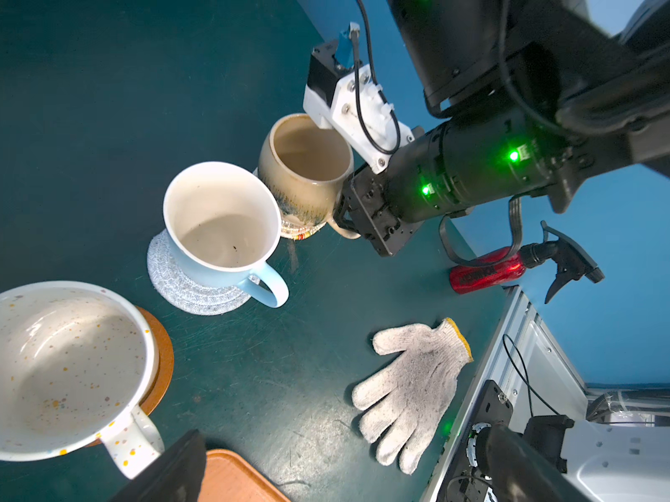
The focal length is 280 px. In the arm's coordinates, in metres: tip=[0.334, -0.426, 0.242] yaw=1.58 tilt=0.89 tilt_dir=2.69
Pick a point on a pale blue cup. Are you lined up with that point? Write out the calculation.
Pale blue cup: at (221, 210)
Going straight down, the gripper lands at: (234, 392)
Offset right in the picture ≈ -0.036 m
Offset up in the picture ≈ 0.154 m
Picture right, in the arm's axes = (cos(yaw), sin(yaw)) = (cos(1.58), sin(1.58)) = (-0.009, 1.000)
Picture up, in the arm's axes = (-sin(yaw), cos(yaw)) = (-1.000, -0.009)
Move = offset right * picture right + offset up * picture up = -0.036 * (-0.009, 1.000) + 0.154 * (-1.000, -0.009) = (-0.154, -0.037) m
Goal = tip + move = (0.334, -0.426) + (-0.154, -0.037) = (0.180, -0.463) m
Length of the move = sqrt((-0.154)^2 + (-0.037)^2) = 0.158 m
Lined up (within 0.02 m)? 0.158 >= 0.02, so no
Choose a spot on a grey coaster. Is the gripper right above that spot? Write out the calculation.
Grey coaster: at (202, 300)
Going straight down, the gripper lands at: (234, 392)
Offset right in the picture ≈ -0.040 m
Offset up in the picture ≈ 0.083 m
Picture right, in the arm's axes = (cos(yaw), sin(yaw)) = (cos(1.58), sin(1.58)) = (-0.009, 1.000)
Picture up, in the arm's axes = (-sin(yaw), cos(yaw)) = (-1.000, -0.009)
Move = offset right * picture right + offset up * picture up = -0.040 * (-0.009, 1.000) + 0.083 * (-1.000, -0.009) = (-0.083, -0.041) m
Goal = tip + move = (0.334, -0.426) + (-0.083, -0.041) = (0.251, -0.467) m
Length of the move = sqrt((-0.083)^2 + (-0.041)^2) = 0.093 m
Lined up (within 0.02 m)? 0.093 >= 0.02, so no
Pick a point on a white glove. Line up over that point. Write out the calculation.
White glove: at (416, 382)
Going straight down, the gripper lands at: (234, 392)
Offset right in the picture ≈ 0.239 m
Offset up in the picture ≈ 0.002 m
Picture right, in the arm's axes = (cos(yaw), sin(yaw)) = (cos(1.58), sin(1.58)) = (-0.009, 1.000)
Picture up, in the arm's axes = (-sin(yaw), cos(yaw)) = (-1.000, -0.009)
Move = offset right * picture right + offset up * picture up = 0.239 * (-0.009, 1.000) + 0.002 * (-1.000, -0.009) = (-0.004, 0.239) m
Goal = tip + move = (0.334, -0.426) + (-0.004, 0.239) = (0.330, -0.187) m
Length of the move = sqrt((-0.004)^2 + 0.239^2) = 0.239 m
Lined up already (within 0.02 m)? 0.239 >= 0.02, so no
